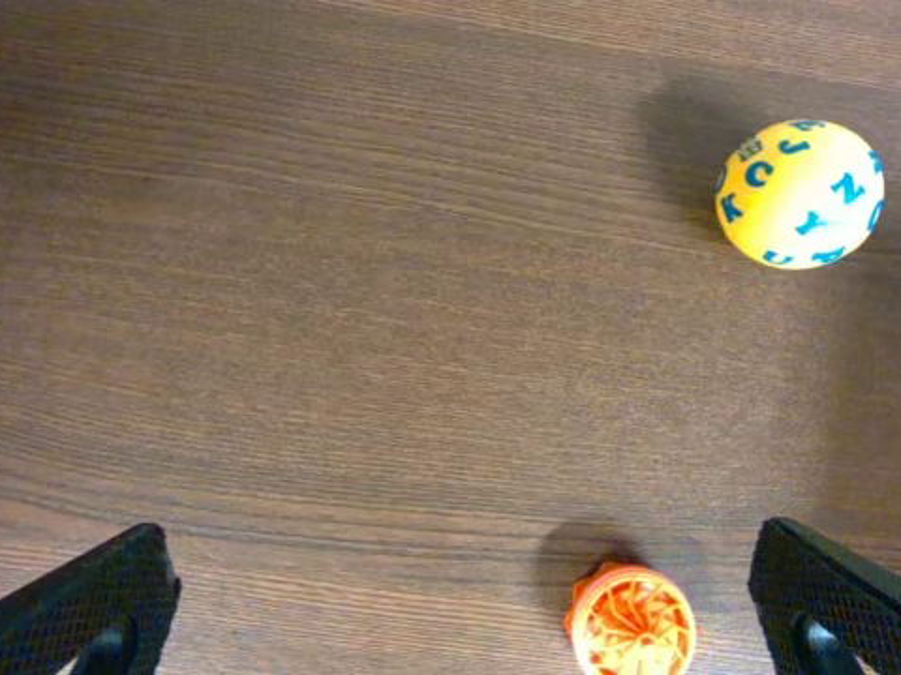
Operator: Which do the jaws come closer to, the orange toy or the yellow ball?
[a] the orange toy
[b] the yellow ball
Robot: a
